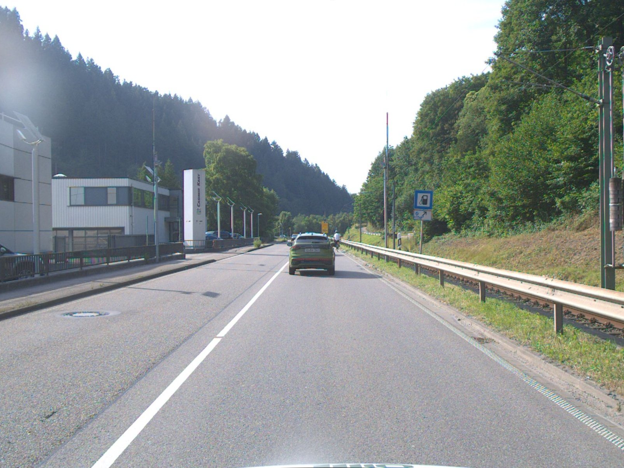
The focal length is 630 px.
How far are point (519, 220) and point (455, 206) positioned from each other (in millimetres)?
12683

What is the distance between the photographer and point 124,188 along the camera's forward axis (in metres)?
54.7

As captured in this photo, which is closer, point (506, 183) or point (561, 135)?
point (561, 135)

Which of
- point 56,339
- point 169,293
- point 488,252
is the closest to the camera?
point 56,339

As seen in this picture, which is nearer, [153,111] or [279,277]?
[279,277]

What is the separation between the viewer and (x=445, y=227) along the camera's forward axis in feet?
227

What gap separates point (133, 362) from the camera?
7373 mm

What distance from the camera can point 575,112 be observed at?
111 ft

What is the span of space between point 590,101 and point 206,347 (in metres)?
16.6

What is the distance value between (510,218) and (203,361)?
4106 cm

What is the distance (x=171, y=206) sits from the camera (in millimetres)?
74401

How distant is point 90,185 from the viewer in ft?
179

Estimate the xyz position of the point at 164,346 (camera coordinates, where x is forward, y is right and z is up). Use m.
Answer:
(8.60, -1.99, -1.45)

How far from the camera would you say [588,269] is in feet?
80.3

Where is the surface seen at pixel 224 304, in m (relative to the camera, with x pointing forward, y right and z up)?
(13.41, -1.86, -1.43)

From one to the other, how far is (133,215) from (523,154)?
33.4 metres

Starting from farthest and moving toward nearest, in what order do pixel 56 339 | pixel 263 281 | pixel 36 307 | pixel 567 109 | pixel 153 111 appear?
1. pixel 567 109
2. pixel 153 111
3. pixel 263 281
4. pixel 36 307
5. pixel 56 339

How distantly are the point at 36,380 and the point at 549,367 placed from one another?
5656 mm

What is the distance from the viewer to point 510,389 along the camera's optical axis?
635 centimetres

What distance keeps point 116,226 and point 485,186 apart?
3092cm

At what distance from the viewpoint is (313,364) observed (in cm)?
731

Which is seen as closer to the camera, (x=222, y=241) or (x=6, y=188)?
(x=6, y=188)

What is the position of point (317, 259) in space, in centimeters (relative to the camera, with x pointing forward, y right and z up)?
(2230, 19, -87)
